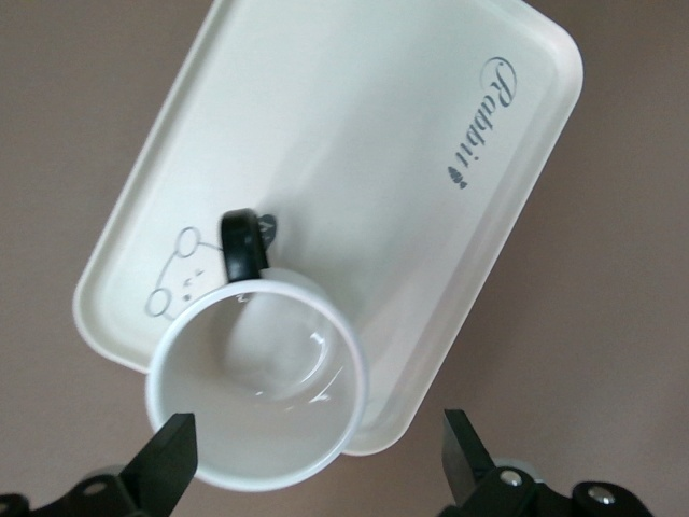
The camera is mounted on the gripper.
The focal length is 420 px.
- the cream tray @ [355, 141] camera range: 263 millimeters
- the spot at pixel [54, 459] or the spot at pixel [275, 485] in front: The spot at pixel [275, 485]
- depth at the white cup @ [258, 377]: 262 millimeters
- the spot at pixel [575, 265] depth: 294 millimeters
